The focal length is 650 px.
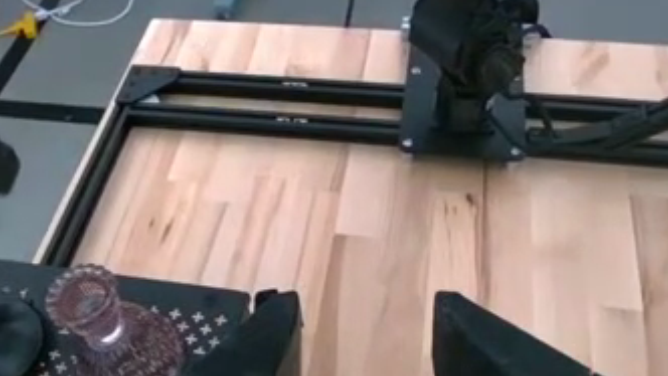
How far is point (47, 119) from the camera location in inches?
77.48

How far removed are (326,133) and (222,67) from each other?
0.564 ft

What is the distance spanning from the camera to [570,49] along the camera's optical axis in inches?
30.33

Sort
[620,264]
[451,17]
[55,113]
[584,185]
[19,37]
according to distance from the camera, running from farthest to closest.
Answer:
[19,37]
[55,113]
[584,185]
[620,264]
[451,17]

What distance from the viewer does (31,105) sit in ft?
6.597

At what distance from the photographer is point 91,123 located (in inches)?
76.63

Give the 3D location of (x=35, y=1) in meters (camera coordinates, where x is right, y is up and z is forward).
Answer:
(-1.086, 0.678, 2.343)

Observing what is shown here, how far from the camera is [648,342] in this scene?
0.547m

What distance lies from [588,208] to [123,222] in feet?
1.501

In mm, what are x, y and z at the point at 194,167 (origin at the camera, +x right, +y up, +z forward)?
(-149, 21, 689)

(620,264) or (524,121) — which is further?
(524,121)

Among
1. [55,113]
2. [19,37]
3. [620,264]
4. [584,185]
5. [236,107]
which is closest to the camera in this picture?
[620,264]

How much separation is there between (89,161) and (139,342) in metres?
0.348

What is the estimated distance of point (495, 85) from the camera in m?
0.595

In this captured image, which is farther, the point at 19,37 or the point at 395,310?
the point at 19,37

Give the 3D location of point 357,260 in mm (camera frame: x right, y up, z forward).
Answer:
(21, -68, 609)

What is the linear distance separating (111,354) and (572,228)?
1.421 feet

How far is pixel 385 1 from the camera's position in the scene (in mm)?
2220

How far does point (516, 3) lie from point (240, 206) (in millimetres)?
368

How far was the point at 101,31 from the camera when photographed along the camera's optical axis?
7.273ft

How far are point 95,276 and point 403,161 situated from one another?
0.397 metres

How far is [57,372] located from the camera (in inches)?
16.22

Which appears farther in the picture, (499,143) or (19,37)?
(19,37)
